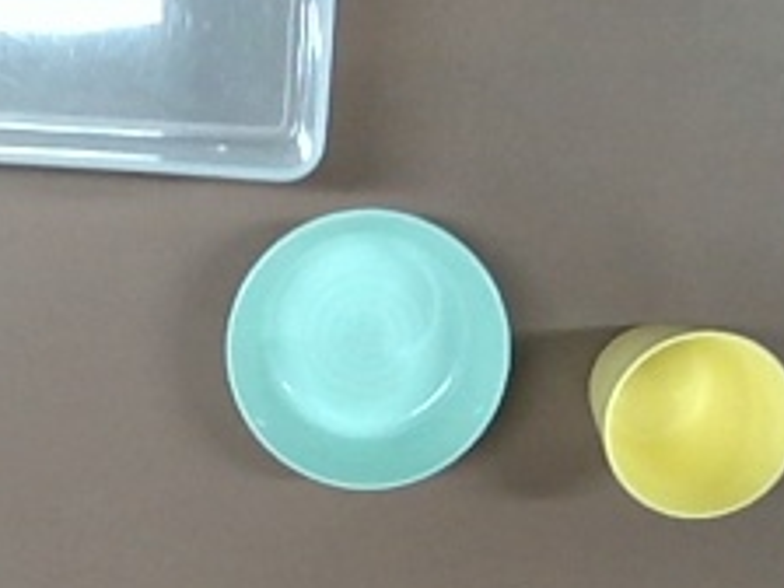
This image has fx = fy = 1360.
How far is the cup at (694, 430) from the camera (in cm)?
56.1
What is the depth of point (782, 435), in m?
0.552
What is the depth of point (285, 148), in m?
0.587
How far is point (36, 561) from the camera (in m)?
0.636
